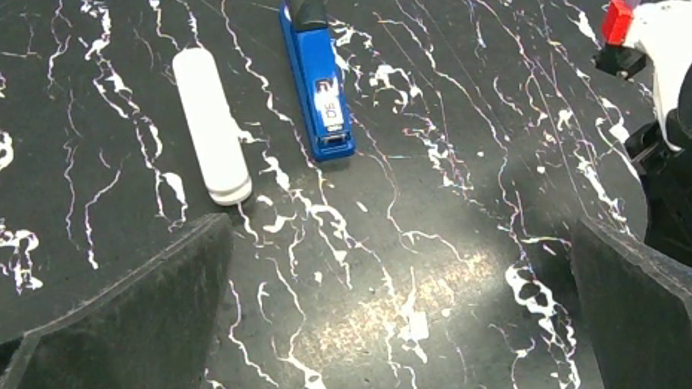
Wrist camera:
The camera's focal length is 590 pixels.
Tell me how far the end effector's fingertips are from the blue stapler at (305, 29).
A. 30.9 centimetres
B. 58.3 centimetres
A
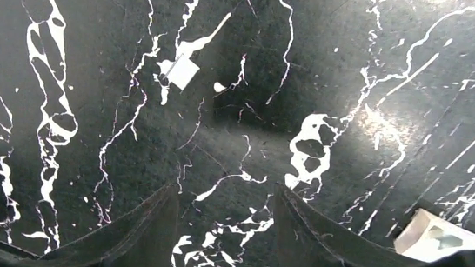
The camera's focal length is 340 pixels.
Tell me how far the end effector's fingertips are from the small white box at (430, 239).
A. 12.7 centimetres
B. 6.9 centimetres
A
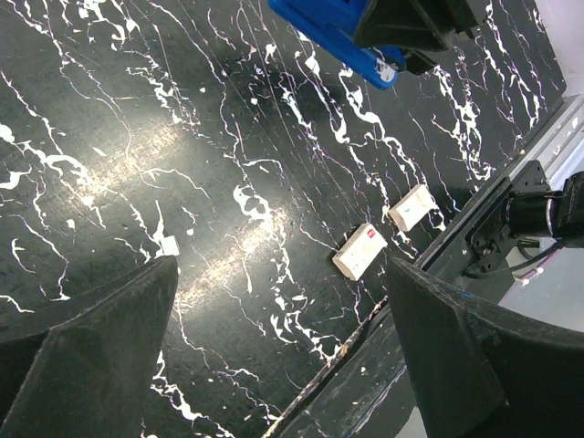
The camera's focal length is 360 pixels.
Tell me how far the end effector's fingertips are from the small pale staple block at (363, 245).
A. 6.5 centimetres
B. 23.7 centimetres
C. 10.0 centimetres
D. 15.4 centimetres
B
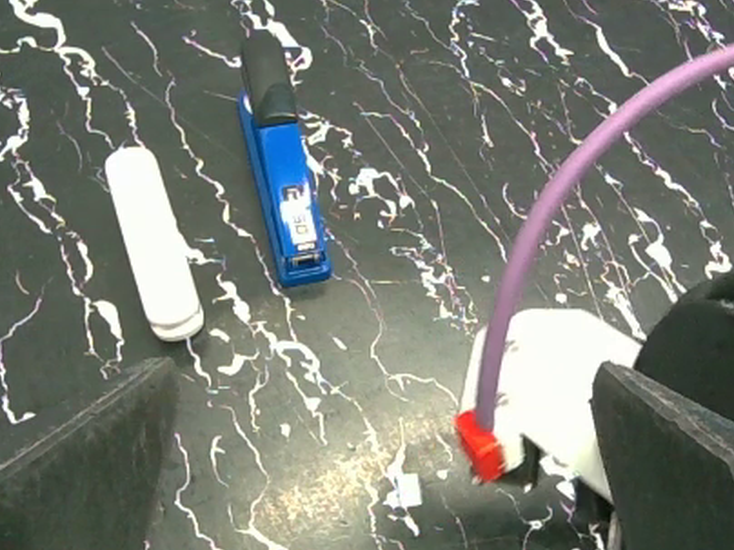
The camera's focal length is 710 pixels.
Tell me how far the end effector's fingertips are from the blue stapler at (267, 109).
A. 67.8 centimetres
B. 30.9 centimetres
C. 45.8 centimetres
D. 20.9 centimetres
B
